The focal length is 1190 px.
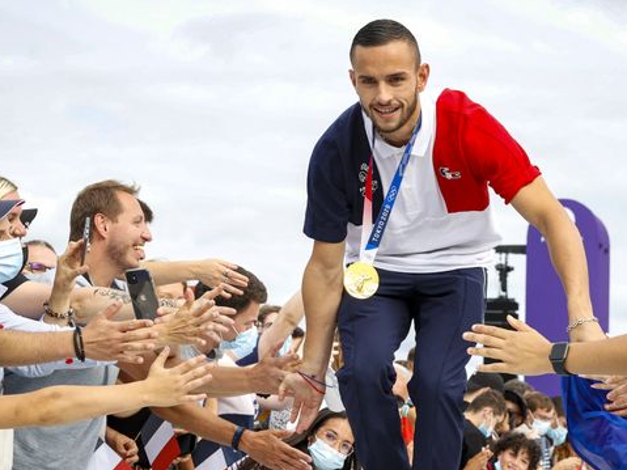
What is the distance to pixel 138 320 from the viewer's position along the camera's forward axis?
4.96m

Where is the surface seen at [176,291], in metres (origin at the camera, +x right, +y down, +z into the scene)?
(-0.88, 0.36, 7.69)

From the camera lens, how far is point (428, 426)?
201 inches

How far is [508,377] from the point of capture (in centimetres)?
1812

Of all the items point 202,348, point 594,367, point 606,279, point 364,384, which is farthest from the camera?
point 606,279

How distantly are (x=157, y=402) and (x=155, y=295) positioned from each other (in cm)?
111

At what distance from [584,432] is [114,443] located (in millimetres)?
2444

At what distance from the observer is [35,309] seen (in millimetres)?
5793

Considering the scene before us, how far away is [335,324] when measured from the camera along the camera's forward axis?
5647 millimetres

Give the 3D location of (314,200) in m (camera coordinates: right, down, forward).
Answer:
(0.01, -0.16, 5.58)

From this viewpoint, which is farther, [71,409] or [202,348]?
[202,348]

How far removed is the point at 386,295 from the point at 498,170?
29.6 inches

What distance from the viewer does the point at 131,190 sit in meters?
6.54

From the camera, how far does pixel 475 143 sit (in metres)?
5.21

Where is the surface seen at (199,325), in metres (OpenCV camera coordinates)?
(-0.47, 0.37, 4.90)

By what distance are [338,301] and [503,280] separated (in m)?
26.4

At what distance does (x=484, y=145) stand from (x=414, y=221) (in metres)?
0.46

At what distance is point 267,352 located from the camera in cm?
628

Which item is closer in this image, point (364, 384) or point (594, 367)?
point (594, 367)

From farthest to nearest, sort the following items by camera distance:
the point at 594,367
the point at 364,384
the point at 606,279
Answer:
the point at 606,279
the point at 364,384
the point at 594,367

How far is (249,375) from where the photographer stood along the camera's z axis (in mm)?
5883

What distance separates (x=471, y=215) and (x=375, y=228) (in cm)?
45

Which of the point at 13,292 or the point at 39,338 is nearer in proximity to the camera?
the point at 39,338
